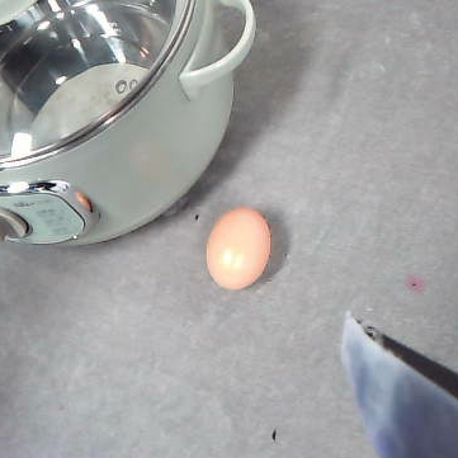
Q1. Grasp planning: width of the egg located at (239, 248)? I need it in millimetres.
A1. That'd be about 43 mm.

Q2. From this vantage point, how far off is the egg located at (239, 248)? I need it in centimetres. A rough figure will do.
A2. That's 38 cm.

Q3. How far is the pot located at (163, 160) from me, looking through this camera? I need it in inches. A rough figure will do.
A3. Depth: 15 in.

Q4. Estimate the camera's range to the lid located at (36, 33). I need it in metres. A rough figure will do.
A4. 0.47 m, roughly.

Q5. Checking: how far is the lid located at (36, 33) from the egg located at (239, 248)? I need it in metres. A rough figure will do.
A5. Close to 0.25 m.

